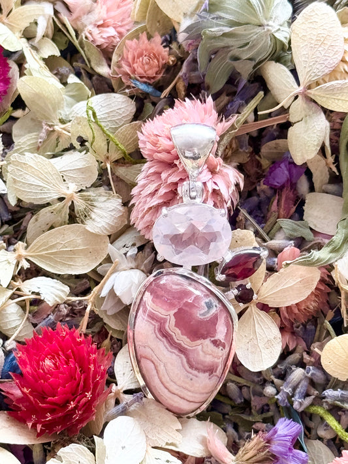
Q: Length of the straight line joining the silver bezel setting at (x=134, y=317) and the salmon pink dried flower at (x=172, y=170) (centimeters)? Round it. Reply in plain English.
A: The 3D distance between the silver bezel setting at (x=134, y=317) and the salmon pink dried flower at (x=172, y=170) comes to 3 cm.
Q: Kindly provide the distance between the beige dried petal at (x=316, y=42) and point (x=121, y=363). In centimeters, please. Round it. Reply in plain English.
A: The beige dried petal at (x=316, y=42) and point (x=121, y=363) are 7 cm apart.
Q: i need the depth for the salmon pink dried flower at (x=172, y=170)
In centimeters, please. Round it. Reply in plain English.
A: The estimated depth of the salmon pink dried flower at (x=172, y=170) from the camera is 15 cm.
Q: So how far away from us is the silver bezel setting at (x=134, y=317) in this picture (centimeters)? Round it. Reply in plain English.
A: The photo places the silver bezel setting at (x=134, y=317) at a depth of 15 cm.
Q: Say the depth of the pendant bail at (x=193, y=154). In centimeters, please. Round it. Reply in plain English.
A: The z-distance from the camera to the pendant bail at (x=193, y=154) is 15 cm.
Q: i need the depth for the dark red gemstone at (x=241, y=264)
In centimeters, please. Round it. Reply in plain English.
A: The scene depth at the dark red gemstone at (x=241, y=264) is 15 cm.
